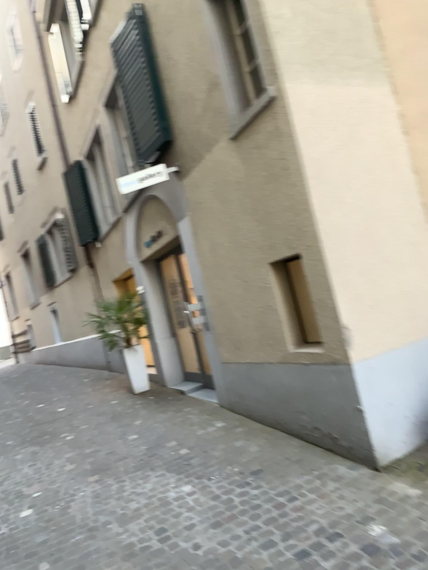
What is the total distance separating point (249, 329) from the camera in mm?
4453

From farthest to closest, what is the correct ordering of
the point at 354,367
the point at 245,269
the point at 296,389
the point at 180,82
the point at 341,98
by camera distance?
the point at 180,82 > the point at 245,269 > the point at 296,389 > the point at 341,98 > the point at 354,367

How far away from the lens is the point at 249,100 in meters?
3.99

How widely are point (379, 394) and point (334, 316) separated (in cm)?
61

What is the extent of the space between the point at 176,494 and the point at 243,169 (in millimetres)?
2588

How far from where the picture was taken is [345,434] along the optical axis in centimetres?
341

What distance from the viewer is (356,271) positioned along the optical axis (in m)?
3.35

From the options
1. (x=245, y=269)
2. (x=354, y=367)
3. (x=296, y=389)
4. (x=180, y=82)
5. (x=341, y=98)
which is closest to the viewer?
(x=354, y=367)

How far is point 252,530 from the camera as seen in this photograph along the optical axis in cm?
276

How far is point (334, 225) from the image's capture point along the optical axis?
10.9 ft

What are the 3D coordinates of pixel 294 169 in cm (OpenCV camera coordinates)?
(56, -80, 336)

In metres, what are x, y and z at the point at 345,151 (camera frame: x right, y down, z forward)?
(0.95, -0.96, 3.49)

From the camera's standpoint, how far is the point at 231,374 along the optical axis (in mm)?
4961

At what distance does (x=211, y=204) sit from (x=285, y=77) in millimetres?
1606

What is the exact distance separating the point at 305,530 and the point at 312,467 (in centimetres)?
78

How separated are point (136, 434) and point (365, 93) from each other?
385 cm

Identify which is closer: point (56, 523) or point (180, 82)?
point (56, 523)

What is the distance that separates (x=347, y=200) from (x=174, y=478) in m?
2.46

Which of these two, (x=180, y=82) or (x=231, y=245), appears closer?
(x=231, y=245)

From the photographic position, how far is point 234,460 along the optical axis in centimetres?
380

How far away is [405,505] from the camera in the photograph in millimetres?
2680

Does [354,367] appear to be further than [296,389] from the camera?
No

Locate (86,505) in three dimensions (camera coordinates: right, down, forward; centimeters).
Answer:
(-94, 163, 352)
